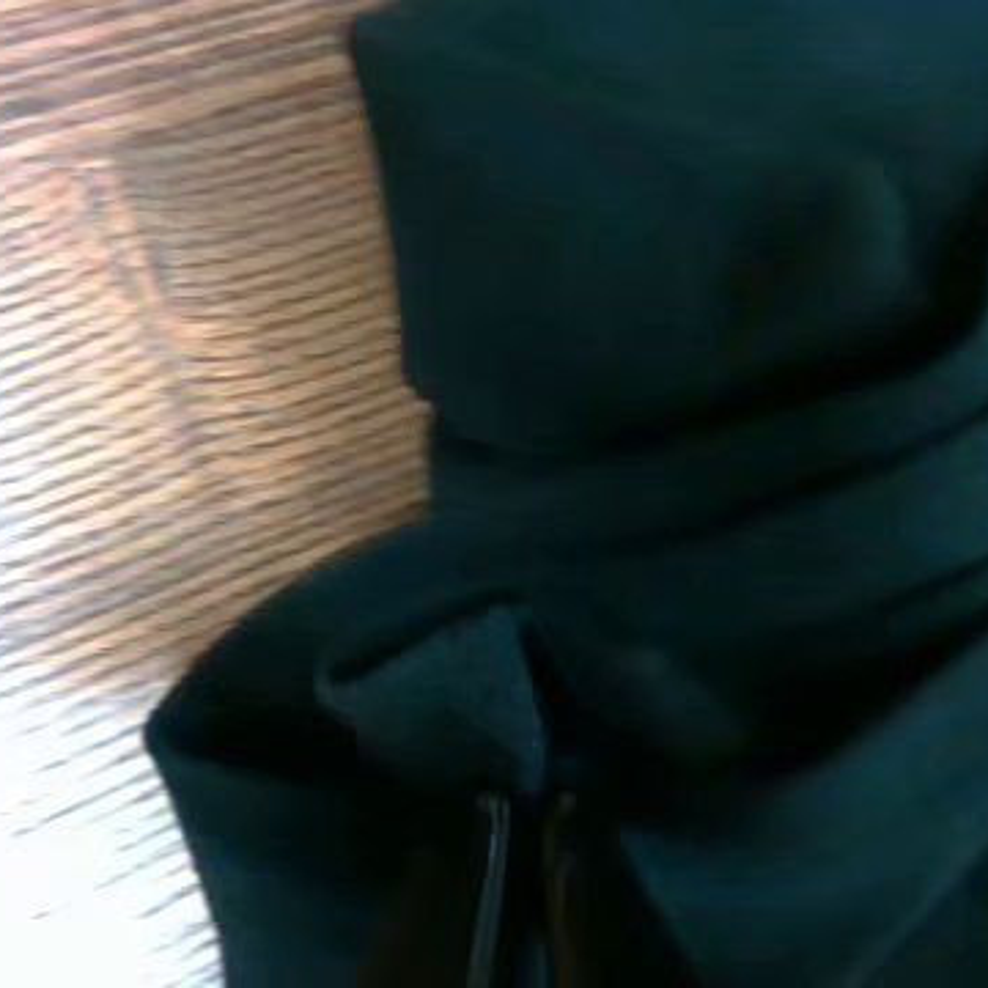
**Question:** Is 6 inches more than the distance from the fingertips to the cloth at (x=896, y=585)? (Y/N)
**Answer:** Y.

